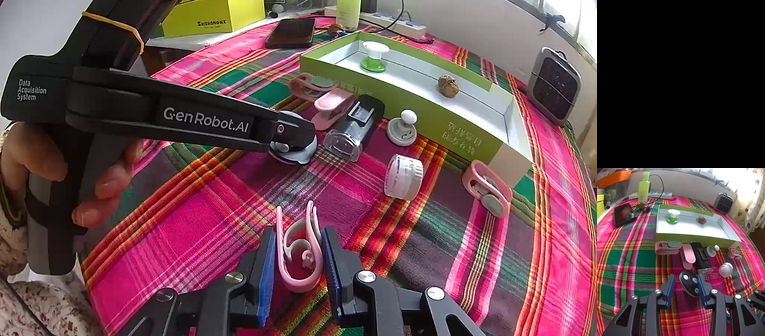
Operator: How much distance separates the camera from the grey knob located at column 710, row 251?
[A] 4 inches
[B] 6 inches
Robot: B
Operator: What is the distance between the camera and the white cap located at column 725, row 269?
[A] 5 inches
[B] 3 inches
Robot: A
Operator: I'm checking: point column 675, row 224 further than 10 inches from the camera?
[A] No
[B] Yes
Robot: A
Operator: Could you check which is nearer to the camera, the green box located at column 692, row 240 or the small pink clip located at column 734, row 253?
[A] the green box
[B] the small pink clip
Robot: A
Operator: the depth at the walnut located at column 702, row 219?
[A] 9 inches
[B] 15 inches
Robot: A
